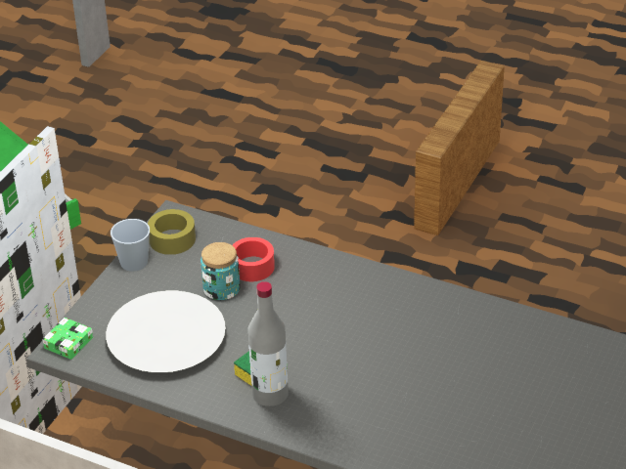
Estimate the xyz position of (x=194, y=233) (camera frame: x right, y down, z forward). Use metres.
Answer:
(-0.279, -0.003, 3.676)

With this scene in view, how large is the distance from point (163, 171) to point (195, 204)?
210 millimetres

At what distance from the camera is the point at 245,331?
345.3 cm

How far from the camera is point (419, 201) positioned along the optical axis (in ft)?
15.68

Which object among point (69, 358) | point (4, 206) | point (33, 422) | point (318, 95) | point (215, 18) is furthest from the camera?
point (215, 18)

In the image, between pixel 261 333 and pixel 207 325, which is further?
pixel 207 325

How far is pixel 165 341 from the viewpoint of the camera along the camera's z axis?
3.43 meters

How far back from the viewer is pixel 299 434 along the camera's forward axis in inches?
126.53

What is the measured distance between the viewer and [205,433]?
421.9 cm

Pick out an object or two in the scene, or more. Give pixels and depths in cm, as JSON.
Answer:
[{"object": "box", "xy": [67, 338], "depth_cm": 340.8}]

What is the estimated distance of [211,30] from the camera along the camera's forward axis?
576.8 cm

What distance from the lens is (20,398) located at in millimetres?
4066

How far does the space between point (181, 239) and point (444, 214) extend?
4.556ft

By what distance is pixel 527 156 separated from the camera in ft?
16.84

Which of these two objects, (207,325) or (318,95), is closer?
(207,325)

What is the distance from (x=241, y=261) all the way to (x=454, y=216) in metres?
1.48

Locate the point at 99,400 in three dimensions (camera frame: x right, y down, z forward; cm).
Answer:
(-59.0, 45.7, 432.4)

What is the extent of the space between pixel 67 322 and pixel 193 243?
391mm
